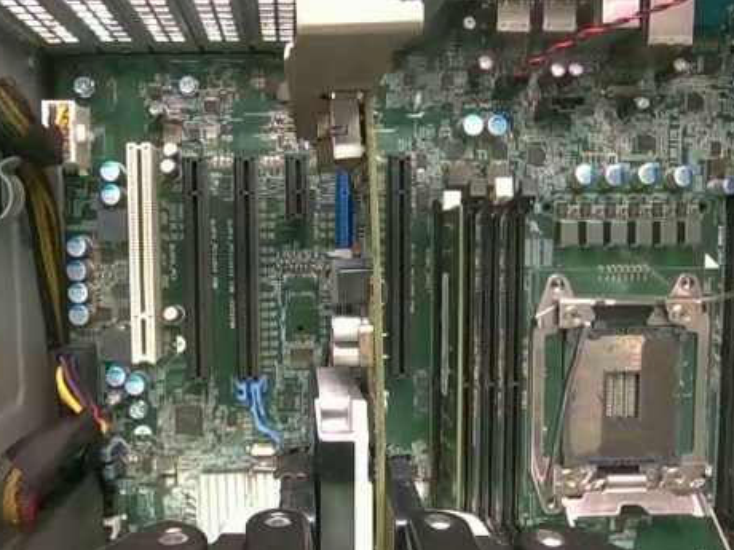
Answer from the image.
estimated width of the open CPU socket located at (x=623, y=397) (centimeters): 7.8
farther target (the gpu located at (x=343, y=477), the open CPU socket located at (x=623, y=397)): open CPU socket
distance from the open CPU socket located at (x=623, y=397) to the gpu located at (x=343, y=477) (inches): 7.1
